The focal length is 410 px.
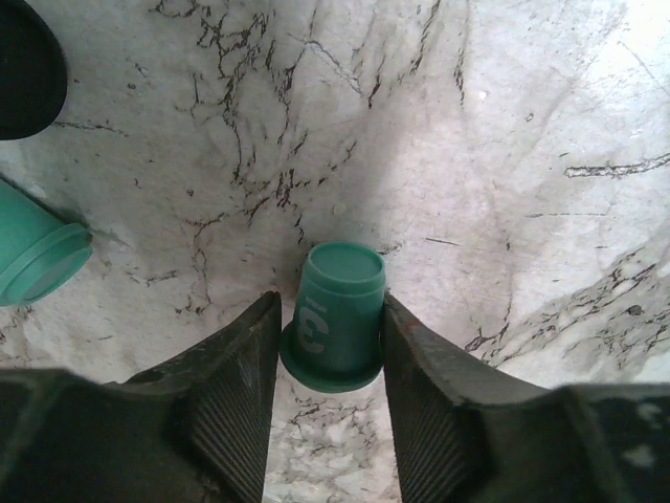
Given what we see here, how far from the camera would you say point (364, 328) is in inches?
4.96

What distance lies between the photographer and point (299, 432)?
8.93 inches

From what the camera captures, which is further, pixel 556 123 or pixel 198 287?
pixel 198 287

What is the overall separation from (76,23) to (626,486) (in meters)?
0.139

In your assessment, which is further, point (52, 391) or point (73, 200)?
point (73, 200)

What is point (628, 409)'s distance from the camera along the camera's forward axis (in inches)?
1.26

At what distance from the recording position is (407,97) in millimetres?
103

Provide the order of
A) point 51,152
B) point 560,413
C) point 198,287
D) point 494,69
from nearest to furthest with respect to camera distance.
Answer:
1. point 560,413
2. point 494,69
3. point 51,152
4. point 198,287

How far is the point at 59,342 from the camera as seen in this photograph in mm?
212

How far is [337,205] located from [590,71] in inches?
2.84

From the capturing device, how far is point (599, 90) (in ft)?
0.308

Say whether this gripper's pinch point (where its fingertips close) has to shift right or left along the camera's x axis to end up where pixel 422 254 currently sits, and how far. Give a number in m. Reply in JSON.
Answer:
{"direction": "right", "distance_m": 0.035}

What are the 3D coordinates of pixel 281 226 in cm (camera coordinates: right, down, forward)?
(-1.8, -0.9, 13.7)

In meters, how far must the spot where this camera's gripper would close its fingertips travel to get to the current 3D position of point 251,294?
0.028

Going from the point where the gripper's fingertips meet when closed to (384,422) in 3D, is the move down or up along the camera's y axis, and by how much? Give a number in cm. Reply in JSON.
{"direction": "down", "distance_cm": 6.7}

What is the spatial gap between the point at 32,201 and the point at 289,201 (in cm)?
9.1

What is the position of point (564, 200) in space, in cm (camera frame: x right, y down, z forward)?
(6.4, -1.4, 11.2)

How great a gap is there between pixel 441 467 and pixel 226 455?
0.135 ft

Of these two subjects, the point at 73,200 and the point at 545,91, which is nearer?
the point at 545,91

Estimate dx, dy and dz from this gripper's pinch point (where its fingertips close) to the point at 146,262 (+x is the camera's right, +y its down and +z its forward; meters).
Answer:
(-0.068, -0.014, 0.010)

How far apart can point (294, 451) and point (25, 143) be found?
205 mm

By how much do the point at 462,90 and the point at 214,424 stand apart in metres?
0.091

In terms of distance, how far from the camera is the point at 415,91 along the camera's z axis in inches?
4.00

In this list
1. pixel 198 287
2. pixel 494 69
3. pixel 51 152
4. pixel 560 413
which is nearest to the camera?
pixel 560 413

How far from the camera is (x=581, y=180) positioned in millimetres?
108

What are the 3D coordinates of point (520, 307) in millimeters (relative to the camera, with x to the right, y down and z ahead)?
(64, 19, 140)

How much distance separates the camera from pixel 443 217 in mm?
123
